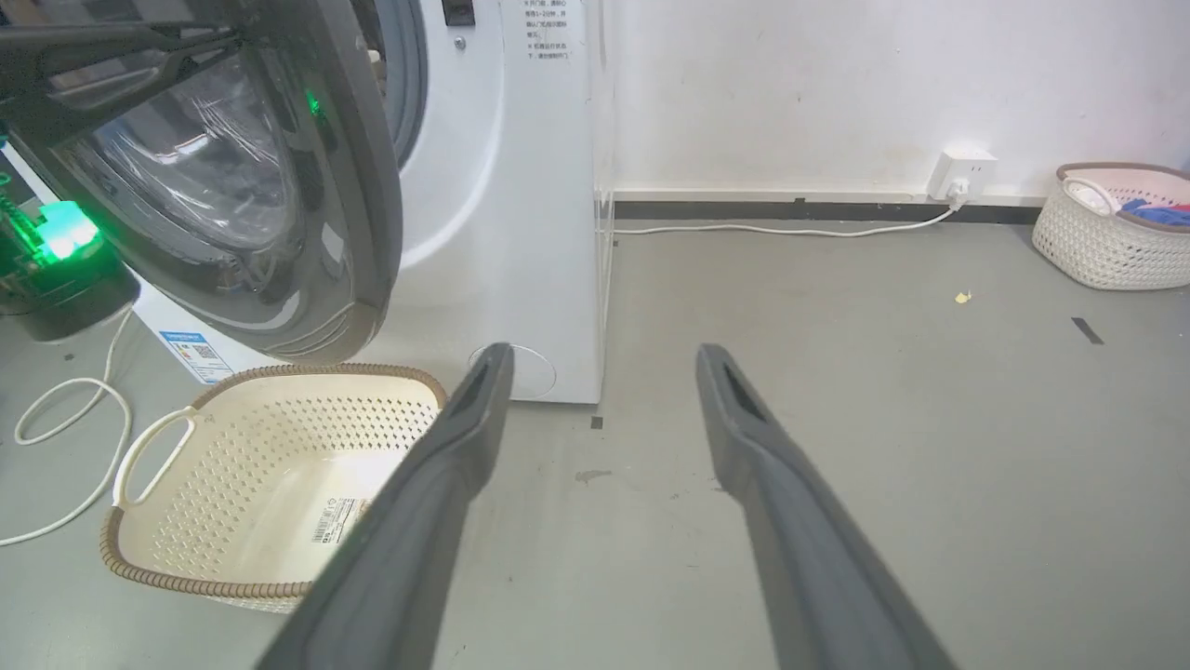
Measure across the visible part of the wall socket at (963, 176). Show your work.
Actual size ≈ 10.6 cm
Endpoints: (936, 165), (985, 185)
Size in pixels = √((985 - 936)² + (185 - 165)²) = 53 px
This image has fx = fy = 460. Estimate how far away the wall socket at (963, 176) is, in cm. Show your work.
Depth = focal length × actual size / size in pixels = 460 × 10.6 / 53 = 92.0 cm
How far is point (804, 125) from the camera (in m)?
0.823
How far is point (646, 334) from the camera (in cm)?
75.6
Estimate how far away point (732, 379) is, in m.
0.111
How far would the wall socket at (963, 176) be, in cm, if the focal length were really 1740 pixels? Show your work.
Depth = focal length × actual size / size in pixels = 1740 × 10.6 / 53 = 348.0 cm
